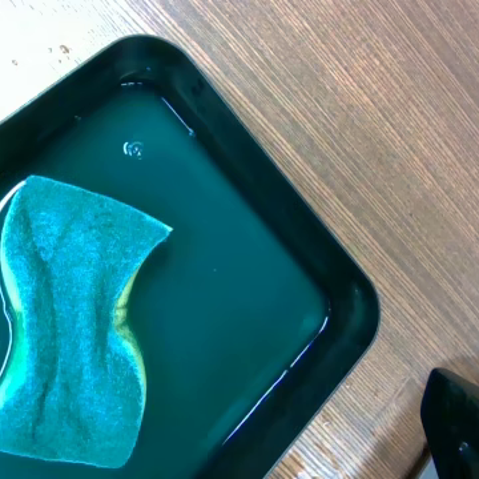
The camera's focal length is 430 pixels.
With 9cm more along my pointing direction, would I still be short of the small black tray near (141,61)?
yes
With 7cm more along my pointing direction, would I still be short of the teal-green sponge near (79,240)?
yes
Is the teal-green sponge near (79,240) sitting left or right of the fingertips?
left
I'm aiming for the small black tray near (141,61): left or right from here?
left
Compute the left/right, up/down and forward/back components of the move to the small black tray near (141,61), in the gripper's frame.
3.2cm left; 5.8cm up; 15.5cm forward
